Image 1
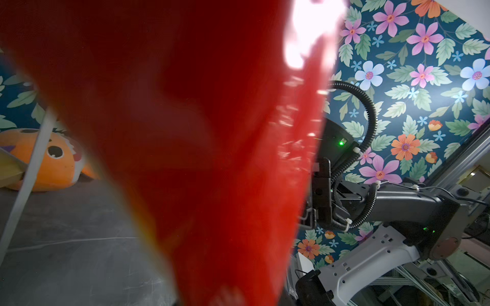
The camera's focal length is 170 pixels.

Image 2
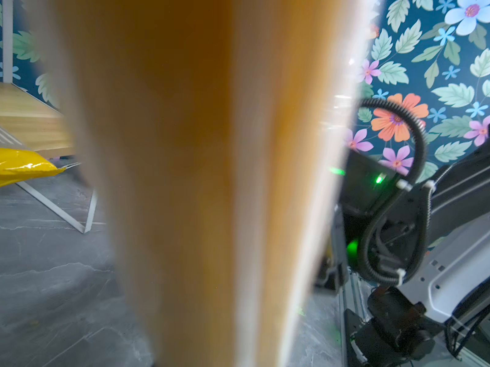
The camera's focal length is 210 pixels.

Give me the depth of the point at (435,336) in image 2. 0.338 m
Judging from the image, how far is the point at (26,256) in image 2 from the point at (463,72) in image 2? 0.948 m
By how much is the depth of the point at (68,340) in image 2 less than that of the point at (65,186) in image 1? 0.115 m
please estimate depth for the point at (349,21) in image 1 0.573 m
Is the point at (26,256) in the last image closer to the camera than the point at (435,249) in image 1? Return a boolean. true
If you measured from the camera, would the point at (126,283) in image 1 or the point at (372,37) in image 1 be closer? the point at (126,283) in image 1
